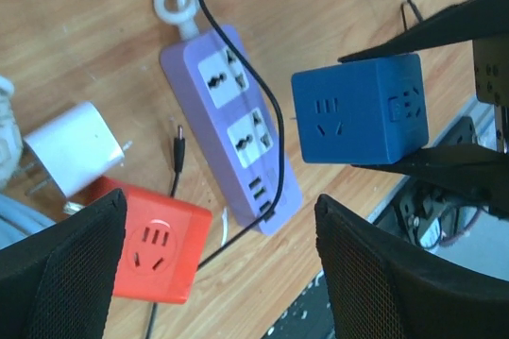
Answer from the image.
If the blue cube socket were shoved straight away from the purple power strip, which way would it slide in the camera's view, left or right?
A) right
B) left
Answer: A) right
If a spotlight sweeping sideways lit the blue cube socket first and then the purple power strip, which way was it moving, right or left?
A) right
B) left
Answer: B) left
